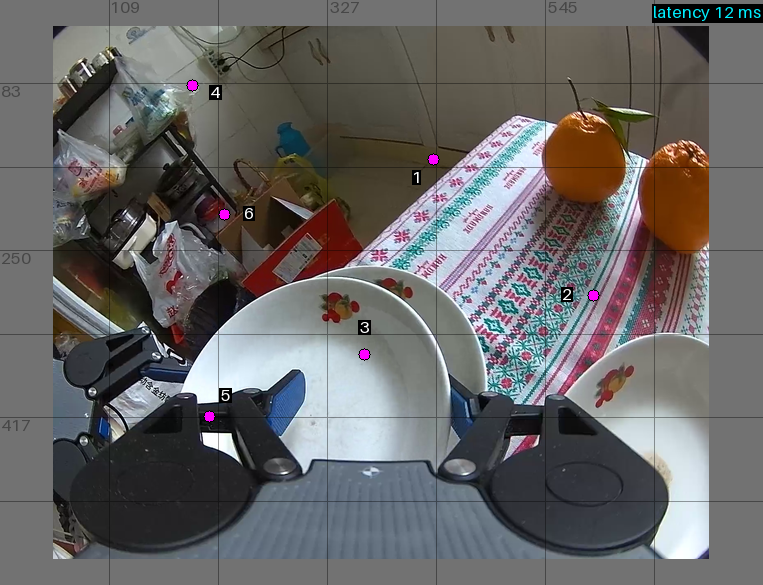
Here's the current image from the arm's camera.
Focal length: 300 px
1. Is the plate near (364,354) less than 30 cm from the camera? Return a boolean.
true
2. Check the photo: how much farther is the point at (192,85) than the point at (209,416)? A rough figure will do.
roughly 90 cm
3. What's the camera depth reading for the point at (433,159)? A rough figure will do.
roughly 120 cm
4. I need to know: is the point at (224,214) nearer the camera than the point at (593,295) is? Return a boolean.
false
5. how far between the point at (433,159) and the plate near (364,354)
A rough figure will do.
roughly 126 cm
